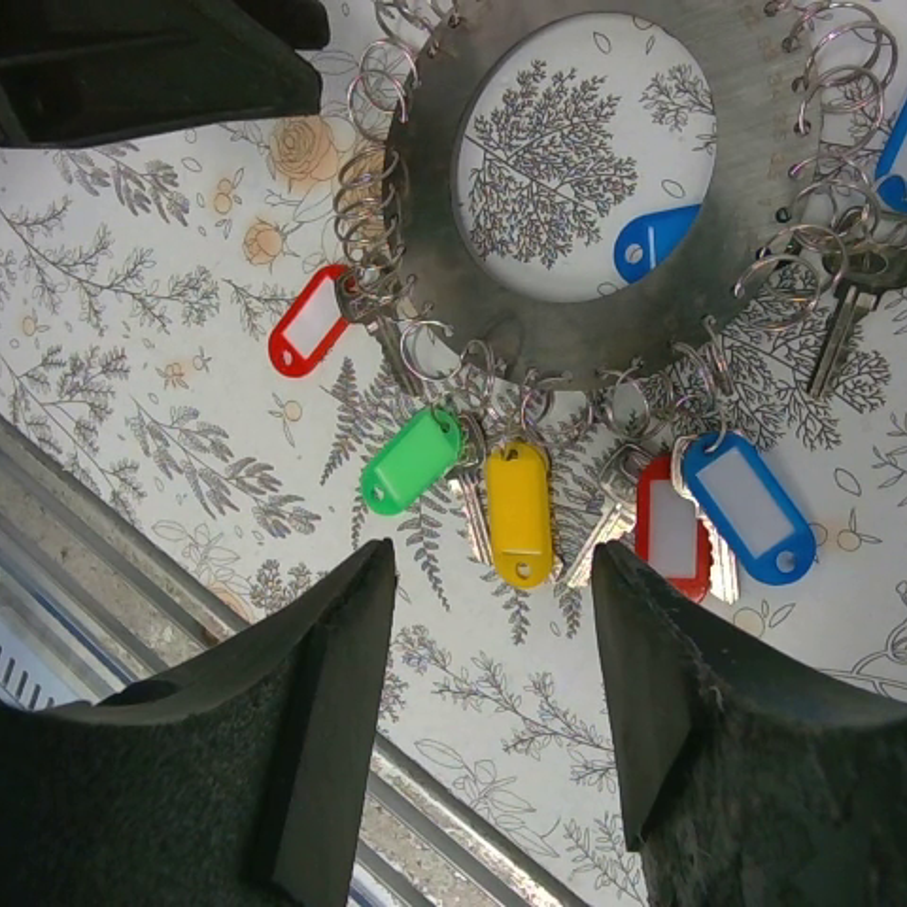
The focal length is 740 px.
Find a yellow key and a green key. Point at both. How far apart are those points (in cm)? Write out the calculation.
Yellow key: at (518, 482), depth: about 24.3 cm
Green key: at (426, 448), depth: about 25.8 cm
Gap in the image plane: about 3.4 cm
Depth gap = 25.8 - 24.3 = 1.5 cm
Distance = sqrt(gap in the image plane^2 + depth gap^2) = sqrt(3.4^2 + 1.5^2) = 3.7 cm
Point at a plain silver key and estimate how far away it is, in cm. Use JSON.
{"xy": [879, 269], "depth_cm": 19.9}
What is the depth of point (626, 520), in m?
0.235
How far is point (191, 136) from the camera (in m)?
0.294
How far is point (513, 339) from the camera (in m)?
0.239
